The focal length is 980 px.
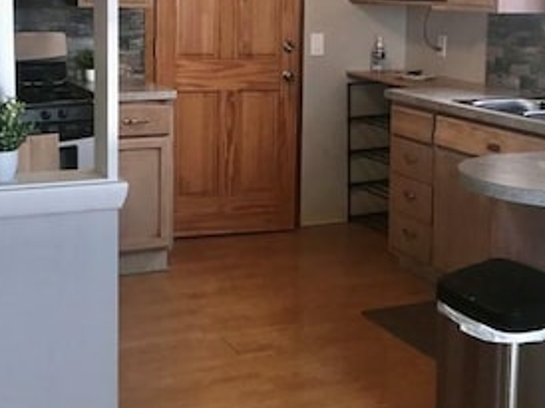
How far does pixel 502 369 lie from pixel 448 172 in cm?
190

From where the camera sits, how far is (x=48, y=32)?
5322 millimetres

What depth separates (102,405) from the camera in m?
2.28

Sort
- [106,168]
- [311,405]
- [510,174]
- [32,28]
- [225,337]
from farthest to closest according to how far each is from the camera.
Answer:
[32,28], [225,337], [311,405], [510,174], [106,168]

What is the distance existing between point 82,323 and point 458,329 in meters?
1.22

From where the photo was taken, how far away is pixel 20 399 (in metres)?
2.21

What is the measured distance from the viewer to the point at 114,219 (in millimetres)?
2187

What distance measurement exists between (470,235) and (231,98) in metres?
1.89

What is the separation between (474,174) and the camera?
2852 millimetres

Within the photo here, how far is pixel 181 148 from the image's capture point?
5.73 metres

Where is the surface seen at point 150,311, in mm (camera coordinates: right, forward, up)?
(-555, 4573, -483)

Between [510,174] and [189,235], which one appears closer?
[510,174]

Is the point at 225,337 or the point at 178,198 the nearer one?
the point at 225,337

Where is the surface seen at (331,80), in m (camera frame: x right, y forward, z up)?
(0.36, 5.95, 0.76)

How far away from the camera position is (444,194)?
4.66 m

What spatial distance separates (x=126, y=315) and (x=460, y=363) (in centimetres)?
200

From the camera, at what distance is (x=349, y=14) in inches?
234

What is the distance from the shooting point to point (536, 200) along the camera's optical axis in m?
2.65

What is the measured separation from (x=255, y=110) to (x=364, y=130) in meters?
0.72

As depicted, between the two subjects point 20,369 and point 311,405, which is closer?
point 20,369

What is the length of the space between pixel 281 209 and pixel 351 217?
485 mm

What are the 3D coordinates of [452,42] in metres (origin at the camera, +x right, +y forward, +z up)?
(1.05, 5.60, 0.94)

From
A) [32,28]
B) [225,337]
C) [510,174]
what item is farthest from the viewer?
[32,28]
